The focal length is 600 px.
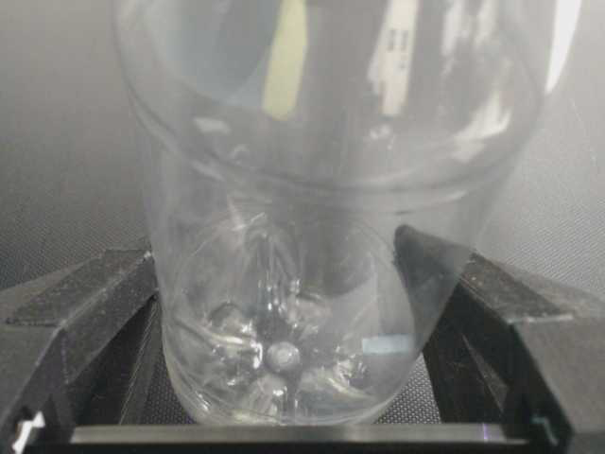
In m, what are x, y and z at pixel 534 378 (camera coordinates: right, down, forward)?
(0.029, 0.019, 0.072)

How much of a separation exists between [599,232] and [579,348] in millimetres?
137

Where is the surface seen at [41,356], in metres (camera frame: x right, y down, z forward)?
(-0.031, 0.016, 0.074)

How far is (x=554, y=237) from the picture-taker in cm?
19.1

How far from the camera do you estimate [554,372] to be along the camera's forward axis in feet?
0.232

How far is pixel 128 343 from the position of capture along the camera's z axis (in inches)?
4.55

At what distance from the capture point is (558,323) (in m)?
0.080

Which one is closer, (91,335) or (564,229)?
(91,335)

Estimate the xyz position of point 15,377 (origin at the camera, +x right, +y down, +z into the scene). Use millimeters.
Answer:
(-33, 18, 71)

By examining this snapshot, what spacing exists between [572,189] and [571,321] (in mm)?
140

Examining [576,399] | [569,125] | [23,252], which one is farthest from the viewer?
[569,125]

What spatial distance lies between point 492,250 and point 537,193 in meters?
0.033

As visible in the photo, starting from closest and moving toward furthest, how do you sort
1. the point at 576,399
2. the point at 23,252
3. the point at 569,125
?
the point at 576,399 < the point at 23,252 < the point at 569,125

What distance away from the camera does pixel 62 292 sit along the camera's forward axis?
0.090 metres

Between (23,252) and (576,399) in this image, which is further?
(23,252)

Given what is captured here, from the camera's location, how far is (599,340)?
0.077m

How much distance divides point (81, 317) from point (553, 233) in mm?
157

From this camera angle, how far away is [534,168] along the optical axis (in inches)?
8.32

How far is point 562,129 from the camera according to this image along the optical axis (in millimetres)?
223

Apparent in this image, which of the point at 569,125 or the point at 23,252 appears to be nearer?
the point at 23,252

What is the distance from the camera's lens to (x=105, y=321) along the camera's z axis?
94 millimetres
